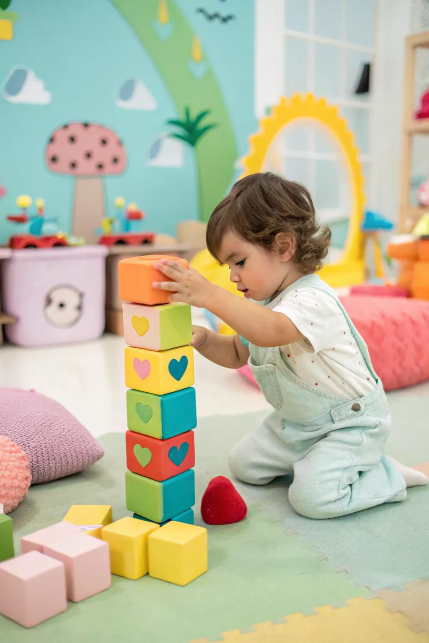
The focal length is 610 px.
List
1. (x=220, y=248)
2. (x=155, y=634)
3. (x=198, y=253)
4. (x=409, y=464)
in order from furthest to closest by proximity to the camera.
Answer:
(x=198, y=253) > (x=409, y=464) > (x=220, y=248) > (x=155, y=634)

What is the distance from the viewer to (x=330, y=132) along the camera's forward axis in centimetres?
296

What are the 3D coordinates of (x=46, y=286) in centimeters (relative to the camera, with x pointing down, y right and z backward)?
(-13, -61, -223)

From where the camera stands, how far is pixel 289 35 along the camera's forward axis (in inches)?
123

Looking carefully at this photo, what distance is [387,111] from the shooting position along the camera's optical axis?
3.64 m

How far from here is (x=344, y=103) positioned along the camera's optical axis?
3.47 m

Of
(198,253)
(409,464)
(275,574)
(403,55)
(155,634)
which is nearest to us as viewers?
(155,634)

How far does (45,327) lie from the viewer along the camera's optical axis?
2268mm

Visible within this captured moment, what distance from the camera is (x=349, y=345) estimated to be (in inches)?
39.1

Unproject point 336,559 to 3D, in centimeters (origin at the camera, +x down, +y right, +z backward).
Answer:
(32, 17, -83)

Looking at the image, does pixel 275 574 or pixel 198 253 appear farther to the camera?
pixel 198 253

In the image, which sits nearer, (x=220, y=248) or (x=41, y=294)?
(x=220, y=248)

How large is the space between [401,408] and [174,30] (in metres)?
2.04

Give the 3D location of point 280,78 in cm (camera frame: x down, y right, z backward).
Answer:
(-125, 34, -315)

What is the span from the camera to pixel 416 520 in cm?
94

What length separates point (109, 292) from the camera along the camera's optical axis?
2500mm

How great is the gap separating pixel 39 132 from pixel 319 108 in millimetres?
1274

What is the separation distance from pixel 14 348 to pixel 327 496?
5.27ft

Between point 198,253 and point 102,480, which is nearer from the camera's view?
point 102,480

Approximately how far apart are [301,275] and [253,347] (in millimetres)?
145

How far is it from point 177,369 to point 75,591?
11.8 inches

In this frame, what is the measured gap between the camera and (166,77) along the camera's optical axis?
8.98 ft

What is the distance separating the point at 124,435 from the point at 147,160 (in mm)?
1710
